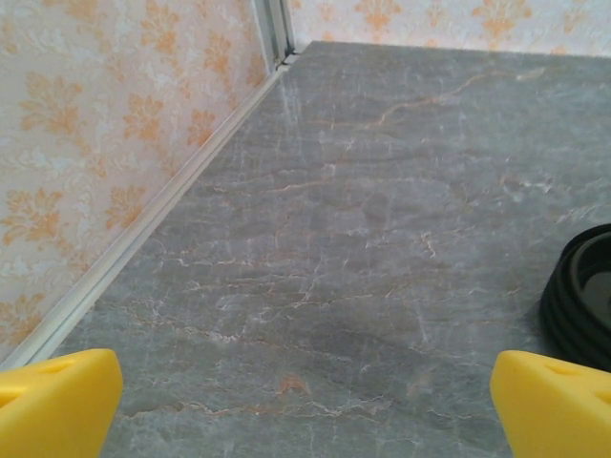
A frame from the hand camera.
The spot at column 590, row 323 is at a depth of 0.18 metres.
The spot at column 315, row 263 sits 0.28 metres from the camera.
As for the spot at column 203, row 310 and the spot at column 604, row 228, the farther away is the spot at column 203, row 310.
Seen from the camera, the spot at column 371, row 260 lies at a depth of 0.28 metres.
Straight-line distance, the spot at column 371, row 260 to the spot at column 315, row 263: 0.04 metres.
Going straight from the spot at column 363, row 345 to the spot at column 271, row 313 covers 0.07 metres.
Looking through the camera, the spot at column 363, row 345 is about 0.24 metres away.
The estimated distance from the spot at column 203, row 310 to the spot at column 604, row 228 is 0.25 metres.
